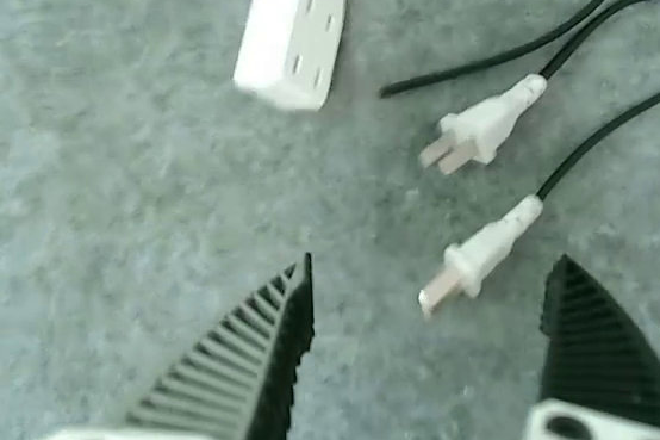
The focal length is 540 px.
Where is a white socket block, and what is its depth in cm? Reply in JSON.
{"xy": [291, 41], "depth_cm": 16.1}
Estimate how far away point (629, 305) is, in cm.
17.3
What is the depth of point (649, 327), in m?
0.173
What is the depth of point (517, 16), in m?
0.177
